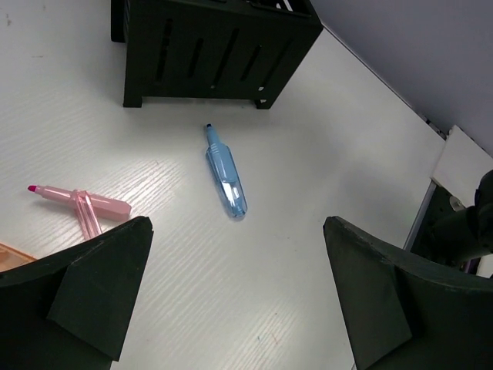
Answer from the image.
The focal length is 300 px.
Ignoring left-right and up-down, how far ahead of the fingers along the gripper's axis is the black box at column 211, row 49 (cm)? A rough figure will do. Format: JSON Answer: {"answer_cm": 21}
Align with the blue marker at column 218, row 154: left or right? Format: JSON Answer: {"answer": "left"}
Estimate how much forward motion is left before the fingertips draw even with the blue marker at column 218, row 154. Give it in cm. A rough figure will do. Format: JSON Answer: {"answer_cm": 16}
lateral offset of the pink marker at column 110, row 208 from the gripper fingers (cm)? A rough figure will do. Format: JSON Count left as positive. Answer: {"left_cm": 11}
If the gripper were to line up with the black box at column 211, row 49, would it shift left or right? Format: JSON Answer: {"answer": "left"}
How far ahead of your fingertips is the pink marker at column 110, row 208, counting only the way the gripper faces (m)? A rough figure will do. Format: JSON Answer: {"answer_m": 0.07}
